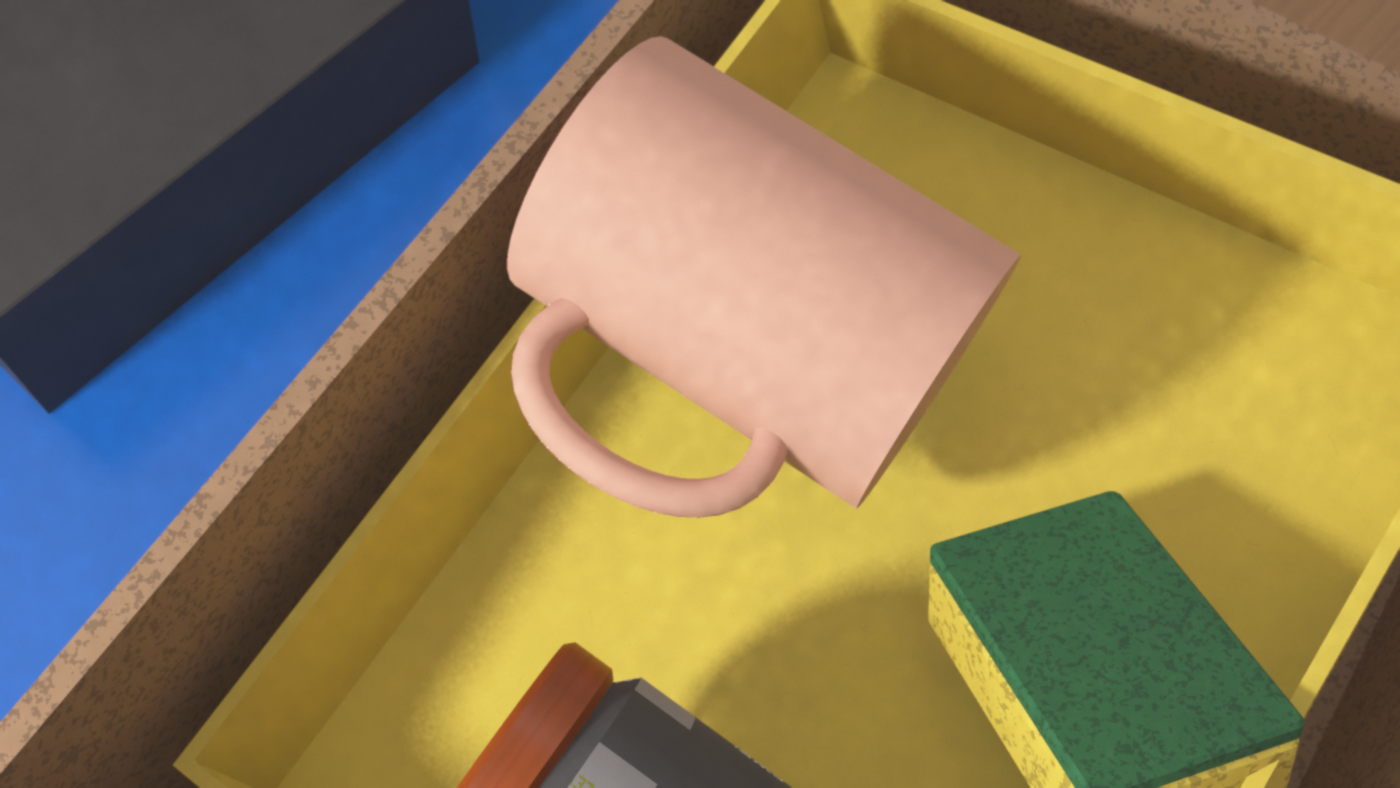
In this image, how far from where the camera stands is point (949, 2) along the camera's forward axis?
0.534 meters

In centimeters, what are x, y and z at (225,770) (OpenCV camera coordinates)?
(-13.1, 10.4, 43.2)

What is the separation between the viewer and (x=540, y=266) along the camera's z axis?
0.410 meters

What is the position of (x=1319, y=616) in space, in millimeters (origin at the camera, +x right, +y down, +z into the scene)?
(166, 60, 418)

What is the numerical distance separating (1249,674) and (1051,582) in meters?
0.052

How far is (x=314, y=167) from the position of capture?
56.1 cm

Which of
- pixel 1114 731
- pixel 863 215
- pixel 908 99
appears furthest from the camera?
pixel 908 99

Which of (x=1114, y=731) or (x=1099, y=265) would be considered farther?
(x=1099, y=265)

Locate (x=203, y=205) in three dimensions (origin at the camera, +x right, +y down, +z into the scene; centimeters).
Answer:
(-16.7, -6.3, 52.6)

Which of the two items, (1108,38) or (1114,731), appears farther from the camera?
(1108,38)

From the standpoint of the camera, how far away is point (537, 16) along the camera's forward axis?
2.009 feet

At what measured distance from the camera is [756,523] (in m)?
0.463

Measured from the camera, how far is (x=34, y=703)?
372 millimetres

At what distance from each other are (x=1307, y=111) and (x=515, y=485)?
27.0cm

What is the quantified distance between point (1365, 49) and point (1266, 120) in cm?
115.7

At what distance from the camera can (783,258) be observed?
1.264 feet

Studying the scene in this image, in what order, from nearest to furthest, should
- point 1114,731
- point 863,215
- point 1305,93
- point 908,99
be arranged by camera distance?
point 1114,731 → point 863,215 → point 1305,93 → point 908,99

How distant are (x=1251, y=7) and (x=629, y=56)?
0.197 metres

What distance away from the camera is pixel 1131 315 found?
46.7cm

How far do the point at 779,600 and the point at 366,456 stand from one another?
0.127 meters

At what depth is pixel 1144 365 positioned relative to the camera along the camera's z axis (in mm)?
459

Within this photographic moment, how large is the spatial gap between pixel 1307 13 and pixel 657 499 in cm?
135.6
